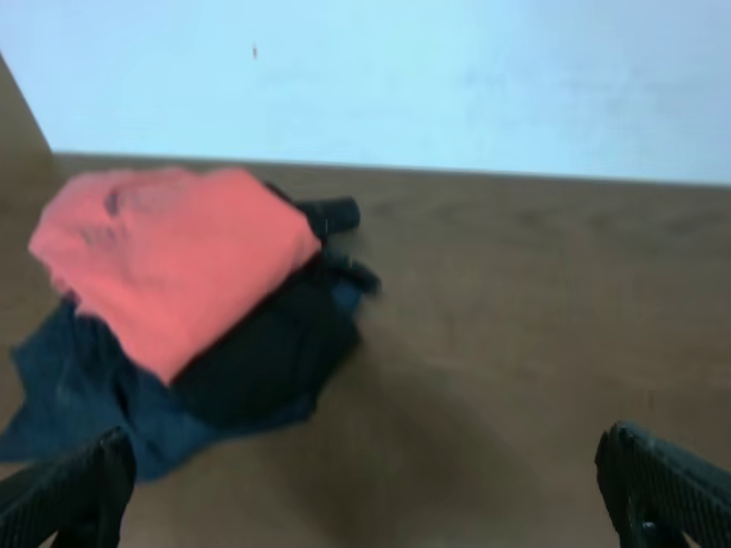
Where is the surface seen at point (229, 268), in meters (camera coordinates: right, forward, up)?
(-0.101, 0.366, 0.004)

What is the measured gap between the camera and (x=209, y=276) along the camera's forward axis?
362mm

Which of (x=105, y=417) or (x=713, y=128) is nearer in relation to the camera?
(x=105, y=417)

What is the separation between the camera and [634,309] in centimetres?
55.3

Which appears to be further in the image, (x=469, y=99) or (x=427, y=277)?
(x=469, y=99)

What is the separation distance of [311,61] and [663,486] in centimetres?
65.1

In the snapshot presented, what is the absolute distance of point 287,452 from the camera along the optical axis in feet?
1.441

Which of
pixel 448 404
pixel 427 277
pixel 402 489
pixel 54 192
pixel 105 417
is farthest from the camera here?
pixel 54 192

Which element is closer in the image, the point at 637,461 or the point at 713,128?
the point at 637,461

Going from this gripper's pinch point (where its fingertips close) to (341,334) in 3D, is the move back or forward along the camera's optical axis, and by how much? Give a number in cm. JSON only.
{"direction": "forward", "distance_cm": 32.6}

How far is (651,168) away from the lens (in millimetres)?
711

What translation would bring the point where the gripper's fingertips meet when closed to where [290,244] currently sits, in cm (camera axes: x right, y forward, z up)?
(-5.7, 28.4, 5.6)

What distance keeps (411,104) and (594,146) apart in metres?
0.266

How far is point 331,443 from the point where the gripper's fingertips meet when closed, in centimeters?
37.2

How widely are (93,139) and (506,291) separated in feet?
2.106

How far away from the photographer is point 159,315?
0.348m

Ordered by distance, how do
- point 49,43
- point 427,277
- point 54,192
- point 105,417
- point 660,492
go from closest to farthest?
point 660,492 < point 105,417 < point 427,277 < point 49,43 < point 54,192

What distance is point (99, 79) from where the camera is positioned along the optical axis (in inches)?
26.70

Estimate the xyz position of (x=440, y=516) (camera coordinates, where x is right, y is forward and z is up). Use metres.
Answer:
(0.062, 0.403, -0.199)

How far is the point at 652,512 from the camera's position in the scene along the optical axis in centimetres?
7.9

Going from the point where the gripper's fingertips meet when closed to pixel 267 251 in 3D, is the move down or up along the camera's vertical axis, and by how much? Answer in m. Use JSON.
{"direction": "up", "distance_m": 0.050}

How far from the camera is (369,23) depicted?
1.970 ft

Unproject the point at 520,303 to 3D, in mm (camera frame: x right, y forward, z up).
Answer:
(175, 559, -34)

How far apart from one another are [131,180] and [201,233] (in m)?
0.113

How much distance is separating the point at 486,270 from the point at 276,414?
30.3 cm

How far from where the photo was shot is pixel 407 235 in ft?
2.096
